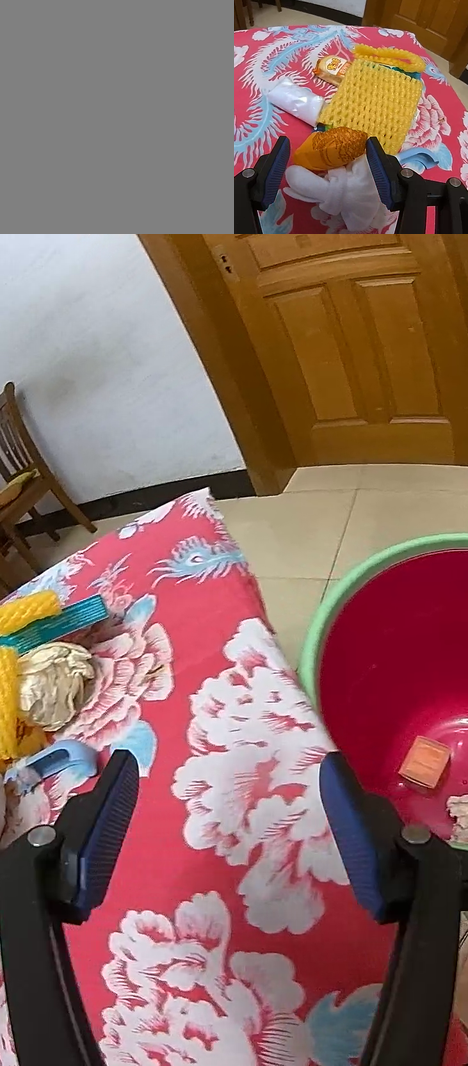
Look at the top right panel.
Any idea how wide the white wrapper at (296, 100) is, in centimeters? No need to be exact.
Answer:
3
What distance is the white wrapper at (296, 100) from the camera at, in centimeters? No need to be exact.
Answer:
18
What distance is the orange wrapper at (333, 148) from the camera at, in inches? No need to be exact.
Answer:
5
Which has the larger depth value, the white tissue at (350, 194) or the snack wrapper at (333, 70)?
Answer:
snack wrapper
